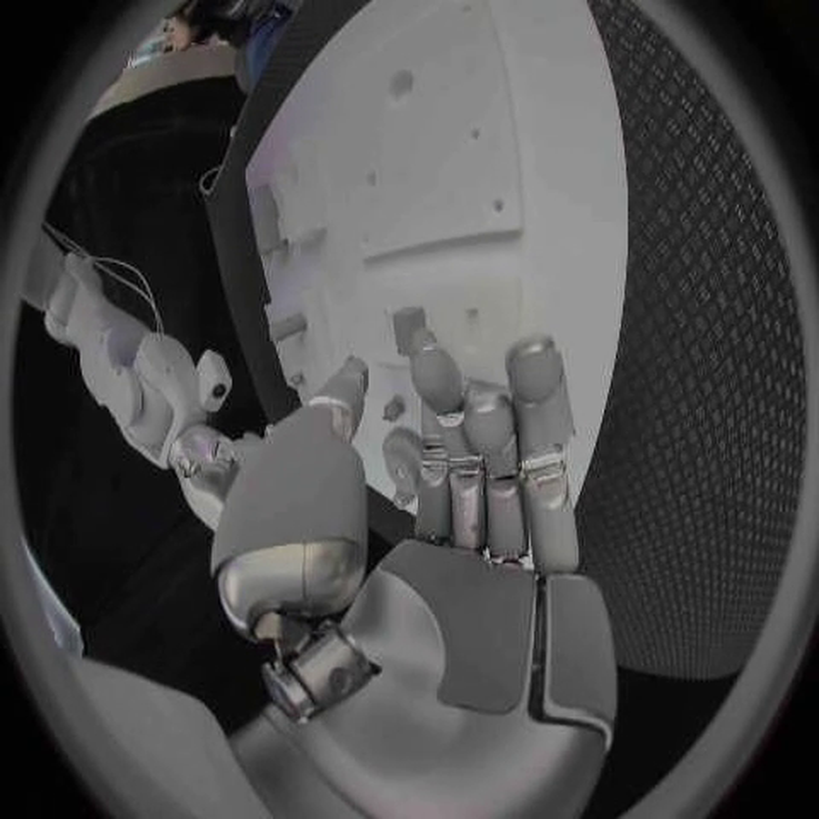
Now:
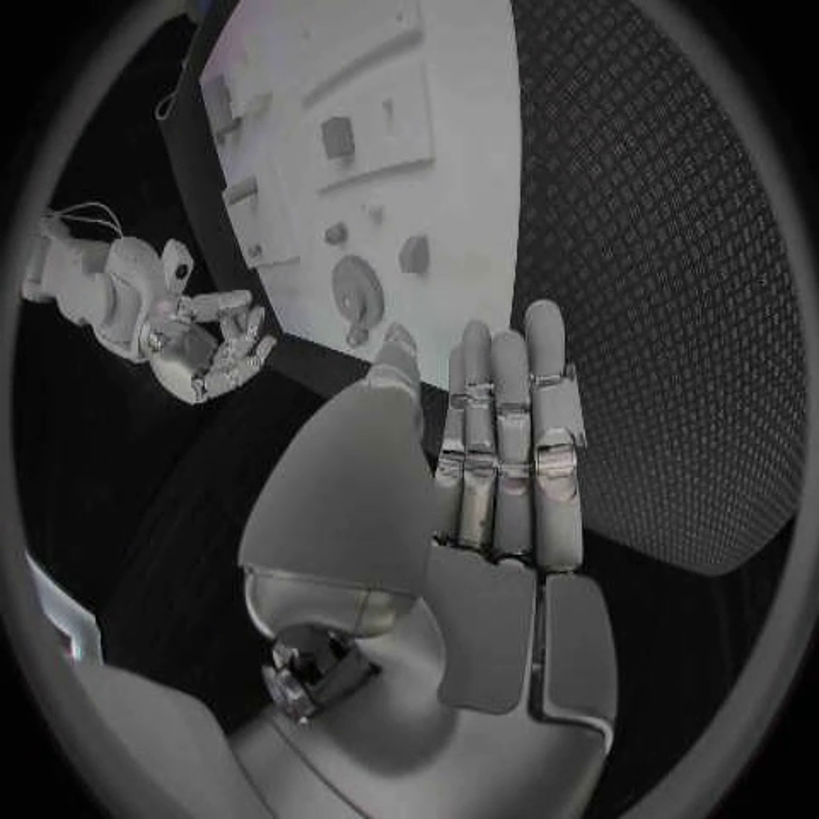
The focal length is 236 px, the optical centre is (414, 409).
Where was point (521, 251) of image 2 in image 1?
[583, 474]
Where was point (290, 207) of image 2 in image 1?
[342, 357]
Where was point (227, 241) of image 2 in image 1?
[266, 344]
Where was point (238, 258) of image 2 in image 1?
[276, 364]
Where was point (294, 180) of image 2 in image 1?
[348, 335]
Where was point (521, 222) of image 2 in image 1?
[588, 451]
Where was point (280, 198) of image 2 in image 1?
[331, 346]
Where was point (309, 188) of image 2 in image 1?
[366, 351]
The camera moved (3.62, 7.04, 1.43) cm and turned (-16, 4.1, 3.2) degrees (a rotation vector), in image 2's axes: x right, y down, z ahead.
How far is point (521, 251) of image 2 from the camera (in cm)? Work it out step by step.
Same point in image 1: (583, 474)
Lens distortion: too large to triangulate
Depth ≈ 12.8 cm
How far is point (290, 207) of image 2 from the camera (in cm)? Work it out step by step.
Same point in image 1: (342, 357)
Lens distortion: too large to triangulate
Depth ≈ 19.2 cm
